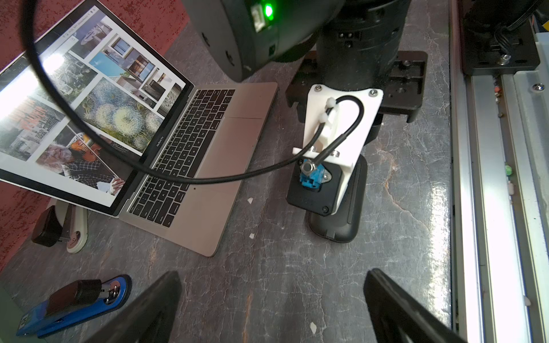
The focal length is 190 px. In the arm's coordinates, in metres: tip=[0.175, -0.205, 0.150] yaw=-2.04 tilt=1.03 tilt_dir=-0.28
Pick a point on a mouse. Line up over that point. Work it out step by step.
Mouse: at (335, 228)
Going straight down, the gripper lands at: (311, 285)
Error right in the picture ~ 0.034 m
Error up in the picture ~ 0.048 m
Picture right, in the arm's axes = (cos(yaw), sin(yaw)) = (cos(-2.04), sin(-2.04)) = (-0.452, -0.892)
Picture up, in the arm's axes = (-sin(yaw), cos(yaw)) = (0.892, -0.452)
Move = error right * picture right + error up * picture up = 0.034 * (-0.452, -0.892) + 0.048 * (0.892, -0.452) = (0.027, -0.052) m
New position = tip + move = (0.175, -0.205) + (0.027, -0.052) = (0.202, -0.257) m
Distance to move = sqrt(0.027**2 + (-0.052)**2) = 0.059 m
Lined up already (within 0.02 m)? 0.059 >= 0.02, so no
